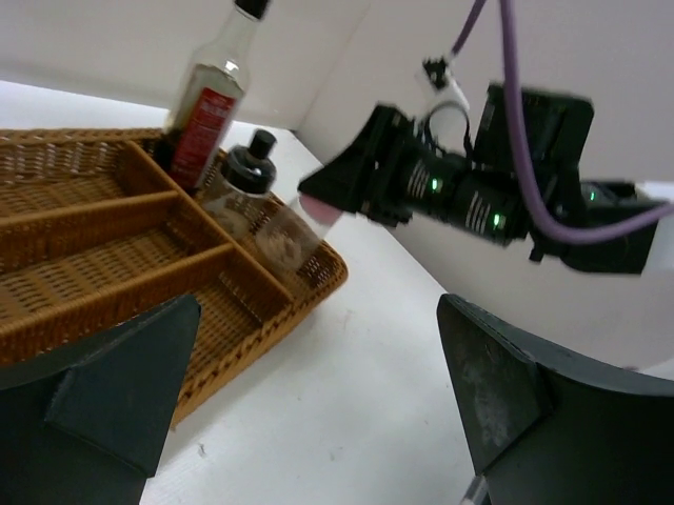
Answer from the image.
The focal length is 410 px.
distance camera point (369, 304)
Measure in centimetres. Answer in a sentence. Point (369, 304) lies at roughly 58.0 centimetres from the camera.
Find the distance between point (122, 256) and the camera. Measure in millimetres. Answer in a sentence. Point (122, 256) sits 394 millimetres from the camera.
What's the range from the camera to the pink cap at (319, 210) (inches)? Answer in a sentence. The z-distance from the camera to the pink cap at (319, 210) is 16.3 inches.
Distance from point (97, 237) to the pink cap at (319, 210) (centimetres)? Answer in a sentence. The actual distance between the pink cap at (319, 210) and point (97, 237) is close to 21.0 centimetres.
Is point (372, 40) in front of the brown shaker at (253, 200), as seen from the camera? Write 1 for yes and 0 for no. 0
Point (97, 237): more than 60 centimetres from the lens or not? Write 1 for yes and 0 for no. 0
